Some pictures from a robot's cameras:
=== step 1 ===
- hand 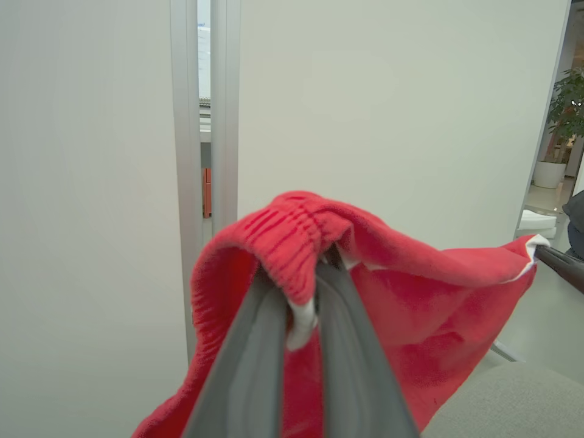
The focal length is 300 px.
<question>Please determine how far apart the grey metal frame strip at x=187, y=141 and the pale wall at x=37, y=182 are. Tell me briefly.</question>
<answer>It comes to 176 millimeters.</answer>
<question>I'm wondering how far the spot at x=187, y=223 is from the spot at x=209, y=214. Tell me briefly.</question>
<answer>I'd say 36 millimeters.</answer>
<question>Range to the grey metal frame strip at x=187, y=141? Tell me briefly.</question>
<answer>About 395 millimeters.</answer>
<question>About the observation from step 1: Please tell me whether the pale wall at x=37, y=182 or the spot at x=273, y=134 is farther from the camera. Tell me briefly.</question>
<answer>The spot at x=273, y=134 lies farther out.</answer>
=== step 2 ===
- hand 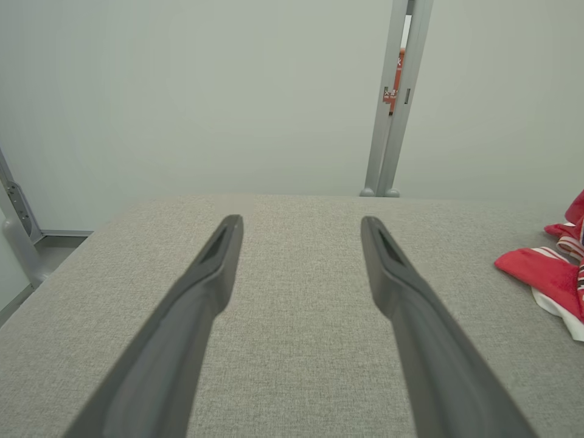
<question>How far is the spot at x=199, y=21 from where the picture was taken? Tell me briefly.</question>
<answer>611 millimeters from the camera.</answer>
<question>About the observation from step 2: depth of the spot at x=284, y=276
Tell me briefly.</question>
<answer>It's 321 millimeters away.</answer>
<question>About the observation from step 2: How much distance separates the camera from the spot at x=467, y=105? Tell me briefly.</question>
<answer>I'd estimate 689 millimeters.</answer>
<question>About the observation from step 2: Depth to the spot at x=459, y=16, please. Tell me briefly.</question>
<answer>596 millimeters from the camera.</answer>
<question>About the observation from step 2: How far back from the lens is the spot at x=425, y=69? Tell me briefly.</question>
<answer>652 millimeters or so.</answer>
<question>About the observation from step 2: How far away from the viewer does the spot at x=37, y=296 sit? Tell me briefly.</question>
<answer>It's 321 millimeters away.</answer>
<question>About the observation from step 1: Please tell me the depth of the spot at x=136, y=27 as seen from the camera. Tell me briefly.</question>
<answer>338 millimeters or so.</answer>
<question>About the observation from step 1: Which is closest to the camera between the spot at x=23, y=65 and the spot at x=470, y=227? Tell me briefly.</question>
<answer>It looks like the spot at x=23, y=65 is nearer.</answer>
